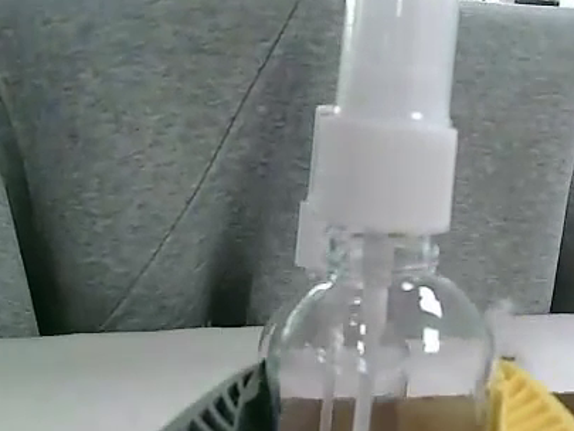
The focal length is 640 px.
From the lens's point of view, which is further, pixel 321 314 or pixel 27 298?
pixel 27 298

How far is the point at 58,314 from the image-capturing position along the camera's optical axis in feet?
1.43

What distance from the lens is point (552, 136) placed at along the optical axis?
1.294 feet

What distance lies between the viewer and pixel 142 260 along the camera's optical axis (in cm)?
42.4

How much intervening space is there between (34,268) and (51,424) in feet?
0.43

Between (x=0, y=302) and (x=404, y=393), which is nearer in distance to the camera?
(x=404, y=393)

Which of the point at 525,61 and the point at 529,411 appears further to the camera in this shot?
the point at 525,61

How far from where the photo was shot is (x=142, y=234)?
0.42 metres

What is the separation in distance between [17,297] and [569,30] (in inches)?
14.83

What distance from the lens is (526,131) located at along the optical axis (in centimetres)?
39.1

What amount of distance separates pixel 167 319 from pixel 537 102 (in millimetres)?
278

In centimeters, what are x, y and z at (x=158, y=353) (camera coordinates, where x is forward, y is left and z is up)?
(39.0, 7.7, -8.3)

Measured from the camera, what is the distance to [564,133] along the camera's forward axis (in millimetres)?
395

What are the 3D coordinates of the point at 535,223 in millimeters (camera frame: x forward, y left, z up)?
(418, -167, -5)

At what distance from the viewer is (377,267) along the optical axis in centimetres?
10.4

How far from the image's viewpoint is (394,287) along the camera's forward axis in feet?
0.34

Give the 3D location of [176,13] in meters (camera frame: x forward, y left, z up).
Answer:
(0.363, 0.059, 0.110)

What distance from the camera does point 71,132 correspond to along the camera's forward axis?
0.39 metres

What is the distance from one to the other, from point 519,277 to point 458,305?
13.82 inches

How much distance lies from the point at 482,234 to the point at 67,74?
0.27m

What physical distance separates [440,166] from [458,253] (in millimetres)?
336
